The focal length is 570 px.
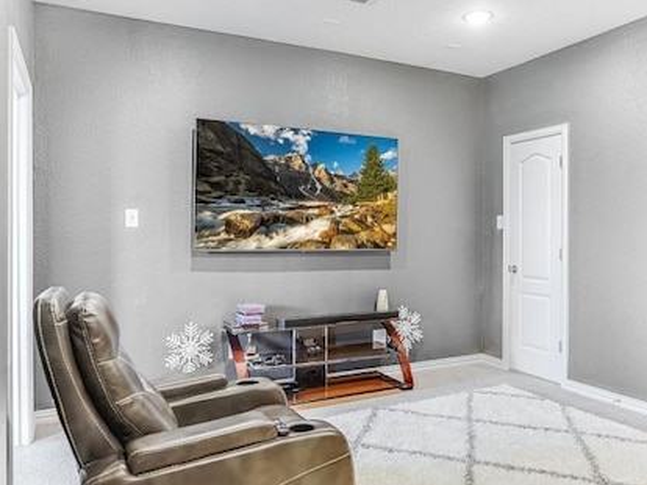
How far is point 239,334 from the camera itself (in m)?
4.12

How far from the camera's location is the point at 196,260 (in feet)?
13.9

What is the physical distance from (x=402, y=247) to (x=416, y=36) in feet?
5.69

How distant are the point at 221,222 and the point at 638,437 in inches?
119

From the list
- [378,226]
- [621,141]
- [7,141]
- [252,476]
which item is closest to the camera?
[252,476]

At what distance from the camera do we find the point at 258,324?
4148 millimetres

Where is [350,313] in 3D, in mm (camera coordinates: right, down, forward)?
(228, 565, 4572)

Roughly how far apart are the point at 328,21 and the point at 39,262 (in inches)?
97.6

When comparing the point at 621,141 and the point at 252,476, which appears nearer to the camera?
the point at 252,476

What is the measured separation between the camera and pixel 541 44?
4.28 m

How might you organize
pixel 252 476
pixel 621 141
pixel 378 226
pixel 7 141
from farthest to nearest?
1. pixel 378 226
2. pixel 621 141
3. pixel 7 141
4. pixel 252 476

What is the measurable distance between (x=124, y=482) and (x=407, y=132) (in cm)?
387

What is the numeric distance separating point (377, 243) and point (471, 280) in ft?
3.55

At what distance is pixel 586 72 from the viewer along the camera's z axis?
4.12m

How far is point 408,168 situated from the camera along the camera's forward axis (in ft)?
16.2

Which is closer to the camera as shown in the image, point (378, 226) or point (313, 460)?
point (313, 460)

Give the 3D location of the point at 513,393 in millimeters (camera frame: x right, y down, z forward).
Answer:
(1394, 1105, 4086)

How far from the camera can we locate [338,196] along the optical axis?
15.2ft

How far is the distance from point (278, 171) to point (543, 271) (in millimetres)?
2284

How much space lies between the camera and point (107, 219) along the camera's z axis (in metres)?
4.03

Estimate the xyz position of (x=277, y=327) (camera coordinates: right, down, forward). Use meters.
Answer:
(-0.31, 0.60, 4.13)

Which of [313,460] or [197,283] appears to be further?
[197,283]

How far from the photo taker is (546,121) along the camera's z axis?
4518mm
